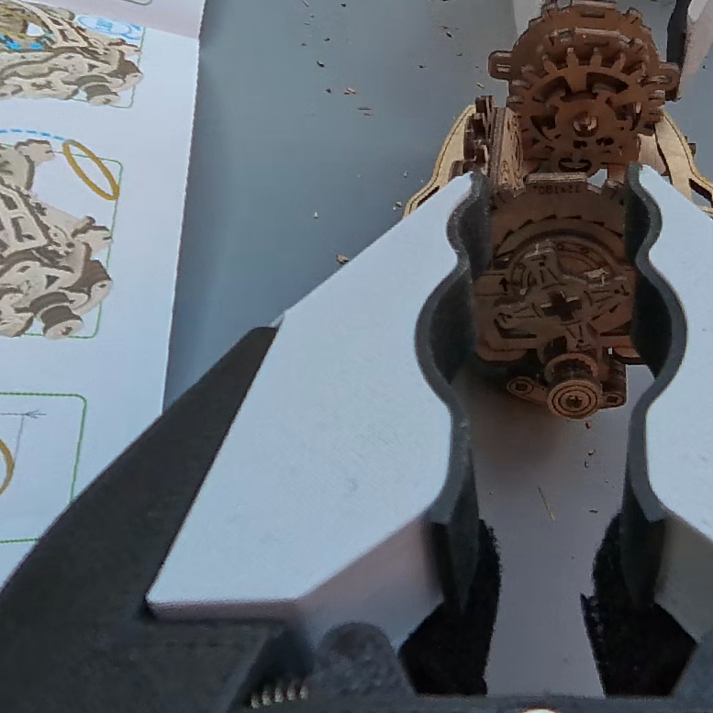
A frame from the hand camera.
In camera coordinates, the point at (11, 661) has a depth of 2.9 inches.
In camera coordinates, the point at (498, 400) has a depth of 7.7 inches.
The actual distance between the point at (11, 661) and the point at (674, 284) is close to 3.1 inches.
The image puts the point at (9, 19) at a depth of 7.5 inches.
